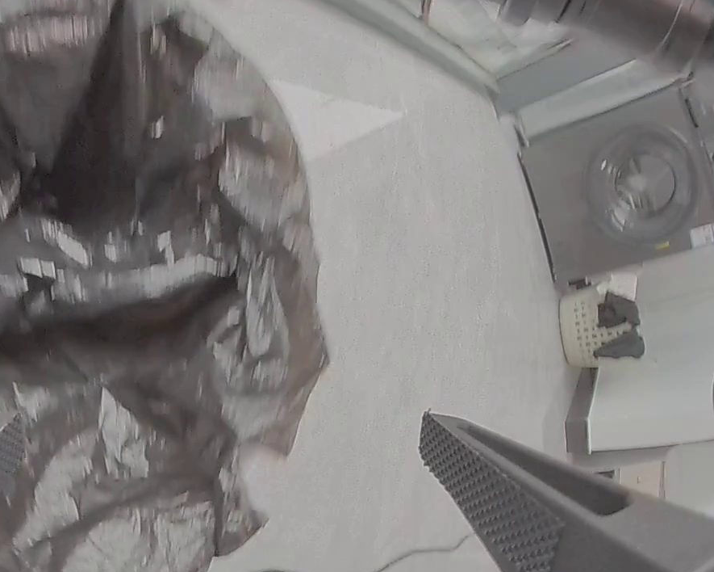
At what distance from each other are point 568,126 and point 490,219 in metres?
0.876

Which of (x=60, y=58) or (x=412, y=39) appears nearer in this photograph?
(x=60, y=58)

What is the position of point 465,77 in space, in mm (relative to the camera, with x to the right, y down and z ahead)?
(420, -707, 1407)

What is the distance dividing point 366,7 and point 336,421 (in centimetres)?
80.6

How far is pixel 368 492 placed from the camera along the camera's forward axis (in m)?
0.577

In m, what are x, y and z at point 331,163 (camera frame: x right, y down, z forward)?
(-0.034, -0.183, 0.624)

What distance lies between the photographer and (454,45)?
1237mm

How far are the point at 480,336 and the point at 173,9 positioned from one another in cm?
98.1

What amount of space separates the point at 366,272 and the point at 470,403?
1.439 ft

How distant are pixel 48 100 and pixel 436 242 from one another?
814mm

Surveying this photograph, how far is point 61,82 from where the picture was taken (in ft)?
0.432

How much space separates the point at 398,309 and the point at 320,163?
272 mm

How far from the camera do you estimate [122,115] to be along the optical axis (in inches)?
5.83

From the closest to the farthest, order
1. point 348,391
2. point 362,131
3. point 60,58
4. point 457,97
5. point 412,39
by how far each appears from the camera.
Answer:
point 60,58, point 348,391, point 362,131, point 412,39, point 457,97

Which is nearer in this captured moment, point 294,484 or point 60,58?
point 60,58

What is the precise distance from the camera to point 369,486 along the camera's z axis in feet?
1.907

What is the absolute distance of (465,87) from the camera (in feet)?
4.551

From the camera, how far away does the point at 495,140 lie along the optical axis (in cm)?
155.3

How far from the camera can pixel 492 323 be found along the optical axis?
108.2cm

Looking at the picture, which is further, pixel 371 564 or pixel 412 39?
pixel 412 39

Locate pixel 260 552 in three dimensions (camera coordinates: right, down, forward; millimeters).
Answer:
(-84, 290, 416)

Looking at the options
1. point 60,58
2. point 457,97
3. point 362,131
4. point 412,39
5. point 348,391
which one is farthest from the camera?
point 457,97

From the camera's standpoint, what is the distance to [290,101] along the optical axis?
571 mm
